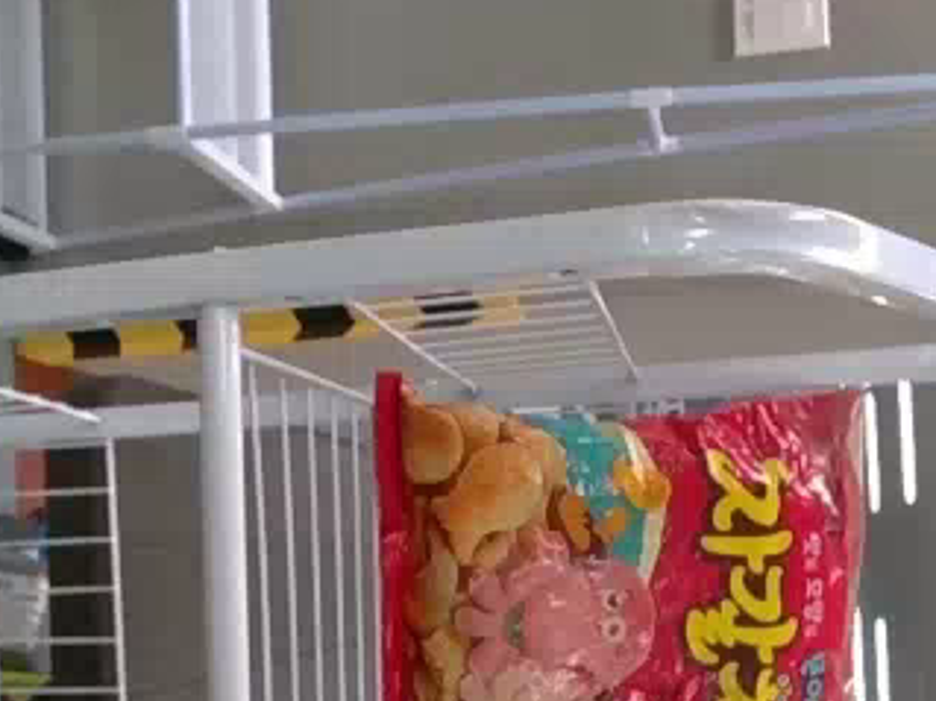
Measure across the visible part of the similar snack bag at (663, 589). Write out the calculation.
Actual size ≈ 20.4 cm
Edges: (385, 589), (855, 589)
Apparent size = 855 − 385 = 470 px
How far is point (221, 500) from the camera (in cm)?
31.7
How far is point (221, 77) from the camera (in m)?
1.459
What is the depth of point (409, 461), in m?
0.457
